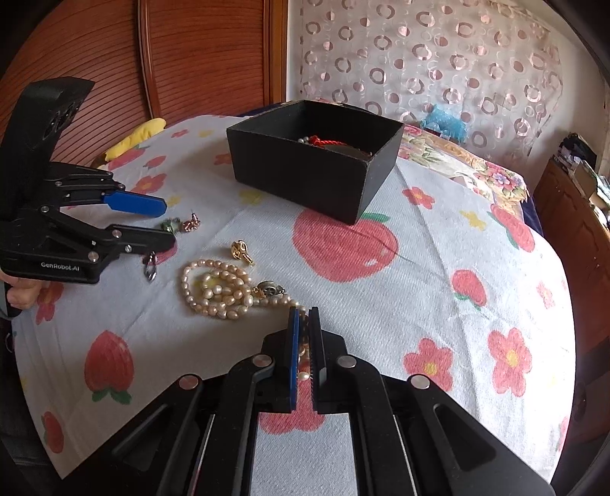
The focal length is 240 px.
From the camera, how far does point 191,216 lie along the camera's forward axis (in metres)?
0.183

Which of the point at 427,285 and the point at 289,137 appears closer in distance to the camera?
the point at 427,285

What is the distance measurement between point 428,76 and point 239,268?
2.020 metres

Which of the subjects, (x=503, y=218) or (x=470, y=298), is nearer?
(x=470, y=298)

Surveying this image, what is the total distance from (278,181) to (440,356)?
0.174 m

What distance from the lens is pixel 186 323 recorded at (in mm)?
123

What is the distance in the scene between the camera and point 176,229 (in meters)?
0.172

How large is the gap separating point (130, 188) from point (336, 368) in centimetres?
29.1

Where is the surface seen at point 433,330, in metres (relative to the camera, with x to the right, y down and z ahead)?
(0.079, 0.045, 0.123)

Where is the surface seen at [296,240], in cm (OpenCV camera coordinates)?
(-0.6, -1.2, 16.7)

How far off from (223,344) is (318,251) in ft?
0.284

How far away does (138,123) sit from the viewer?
62.3cm

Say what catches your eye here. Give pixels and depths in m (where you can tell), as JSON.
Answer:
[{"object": "gold clip", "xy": [242, 250], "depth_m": 0.154}, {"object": "rose-gold flower earring", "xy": [191, 225], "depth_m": 0.171}, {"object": "black open box", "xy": [305, 179], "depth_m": 0.169}, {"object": "pearl necklace", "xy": [217, 292]}, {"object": "wooden headboard", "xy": [191, 57]}, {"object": "green-stone bracelet", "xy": [170, 225]}]

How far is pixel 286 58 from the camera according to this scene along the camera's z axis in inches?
63.30

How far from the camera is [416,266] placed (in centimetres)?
15.4

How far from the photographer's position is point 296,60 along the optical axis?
5.274 feet

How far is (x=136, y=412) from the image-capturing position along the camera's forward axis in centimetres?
8.4

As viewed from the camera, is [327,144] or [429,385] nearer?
[429,385]
